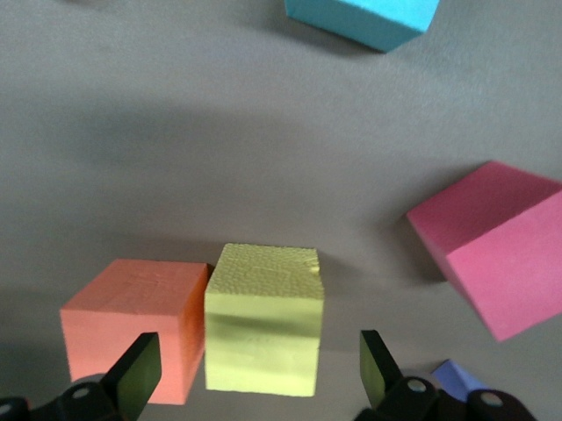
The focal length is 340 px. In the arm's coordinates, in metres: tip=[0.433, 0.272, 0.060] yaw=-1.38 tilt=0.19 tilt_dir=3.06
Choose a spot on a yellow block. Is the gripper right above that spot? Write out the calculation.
Yellow block: at (263, 329)
Where the gripper would land: (261, 331)
Offset right in the picture ~ 0.001 m
Offset up in the picture ~ 0.001 m
Picture right, in the arm's axes = (cos(yaw), sin(yaw)) = (cos(-1.38), sin(-1.38)) = (0.190, -0.982)
Picture up, in the arm's axes = (-sin(yaw), cos(yaw)) = (0.982, 0.190)
Move = offset right * picture right + offset up * picture up = 0.001 * (0.190, -0.982) + 0.001 * (0.982, 0.190) = (0.001, -0.001) m
Target = tip + move = (0.433, 0.272) + (0.001, -0.001) = (0.434, 0.271) m
Distance to move = sqrt(0.001**2 + (-0.001)**2) = 0.001 m
Lined up (within 0.02 m)? 0.001 < 0.02, so yes
